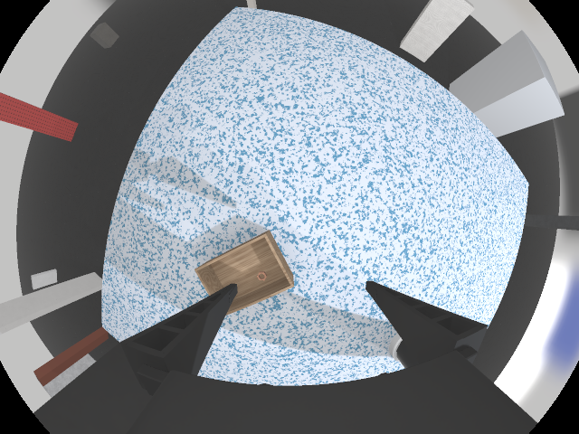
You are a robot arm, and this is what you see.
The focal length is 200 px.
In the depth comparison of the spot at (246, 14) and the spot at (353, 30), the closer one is the spot at (246, 14).
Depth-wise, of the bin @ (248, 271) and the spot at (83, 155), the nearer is the bin @ (248, 271).
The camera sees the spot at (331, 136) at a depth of 29 centimeters.
